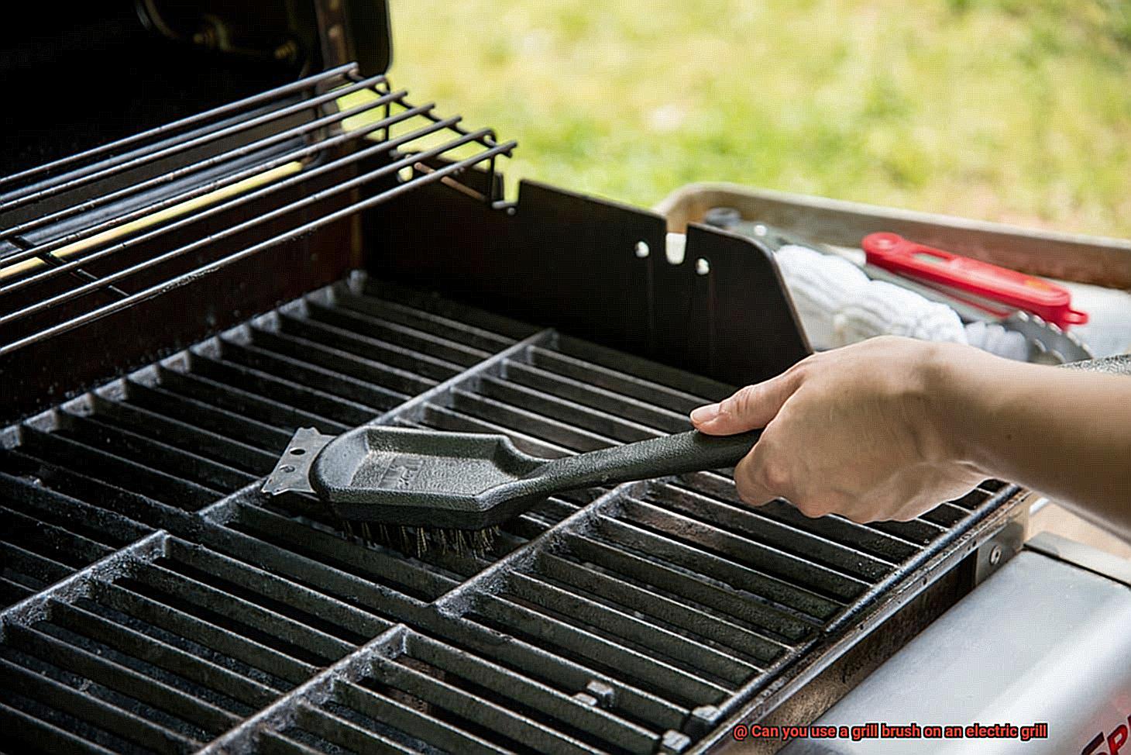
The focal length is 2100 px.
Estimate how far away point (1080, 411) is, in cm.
82.3
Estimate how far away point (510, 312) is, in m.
1.232
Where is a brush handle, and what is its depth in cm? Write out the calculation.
Location: (641, 462)
Endpoints: (517, 482), (757, 442)
Span in pixels = √((757 - 517)² + (482 - 442)²) = 243 px
Actual span ≈ 11.1 cm
Distance from the camera = focal length · actual span / span in pixels = 2100 · 11.1 / 243 = 95.9 cm
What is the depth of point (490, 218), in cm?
121.0
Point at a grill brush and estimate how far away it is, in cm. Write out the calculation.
Location: (466, 480)
Endpoints: (266, 491), (751, 446)
Span in pixels = √((751 - 266)² + (491 - 446)²) = 487 px
Actual span ≈ 22.9 cm
Distance from the camera = focal length · actual span / span in pixels = 2100 · 22.9 / 487 = 98.7 cm
